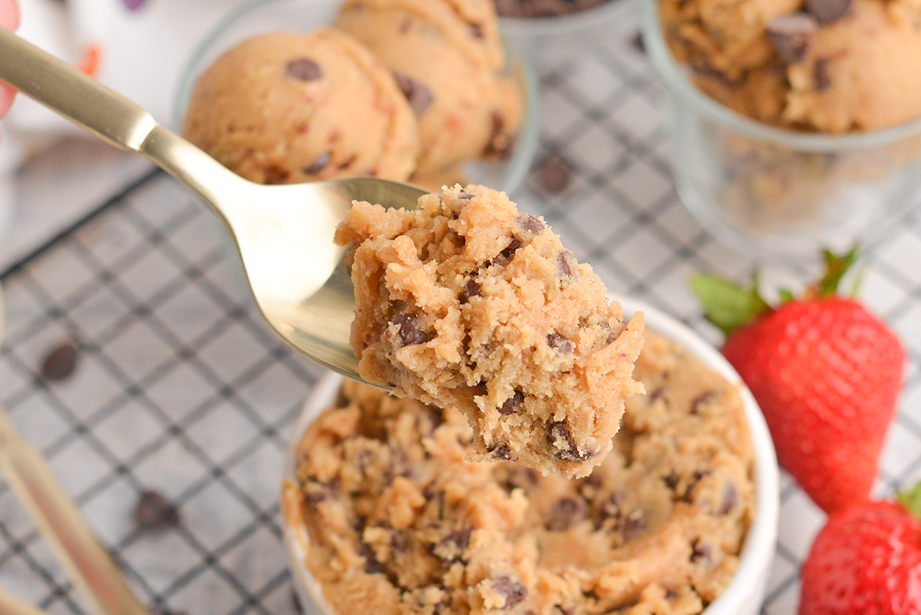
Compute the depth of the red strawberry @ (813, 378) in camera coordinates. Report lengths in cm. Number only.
26.9
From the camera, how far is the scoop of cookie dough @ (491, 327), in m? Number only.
0.205
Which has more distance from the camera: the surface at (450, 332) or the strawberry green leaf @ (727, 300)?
strawberry green leaf @ (727, 300)
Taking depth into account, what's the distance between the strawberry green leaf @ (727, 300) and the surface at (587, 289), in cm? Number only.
7.9
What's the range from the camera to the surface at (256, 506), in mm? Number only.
288
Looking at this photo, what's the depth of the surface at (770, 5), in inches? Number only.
10.7
